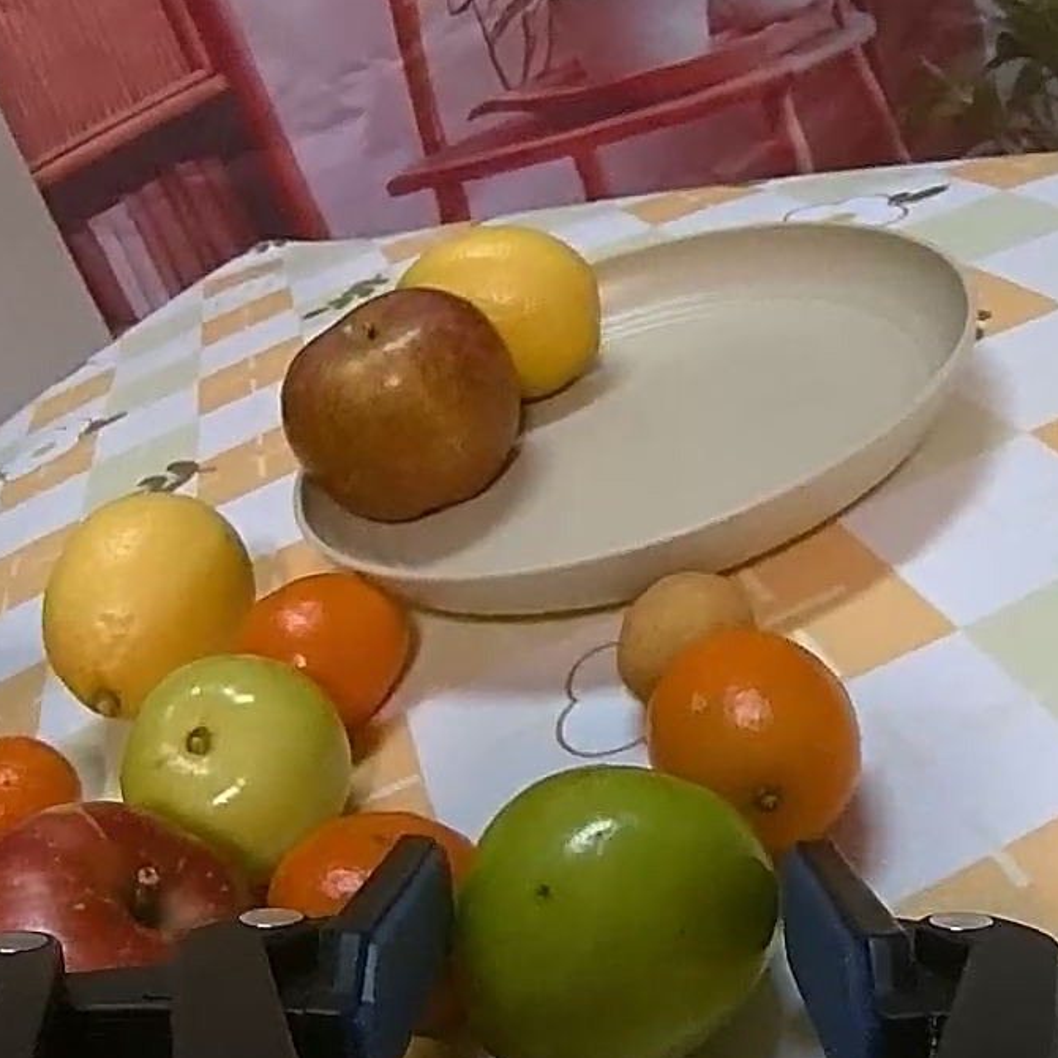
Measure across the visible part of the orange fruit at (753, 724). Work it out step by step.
Physical span ≈ 3.7 cm
Endpoints: (669, 663), (850, 796)
Span in pixels = √((850 − 669)² + (796 − 663)²) = 225 px
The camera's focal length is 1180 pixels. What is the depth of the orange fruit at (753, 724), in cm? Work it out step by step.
Depth = focal length × physical span / span in pixels = 1180 × 3.7 / 225 = 19.4 cm
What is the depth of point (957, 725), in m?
0.211
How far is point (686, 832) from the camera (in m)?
0.136
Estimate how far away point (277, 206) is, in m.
0.933
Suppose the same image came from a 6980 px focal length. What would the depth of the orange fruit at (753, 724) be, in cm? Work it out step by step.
Depth = focal length × physical span / span in pixels = 6980 × 3.7 / 225 = 114.8 cm
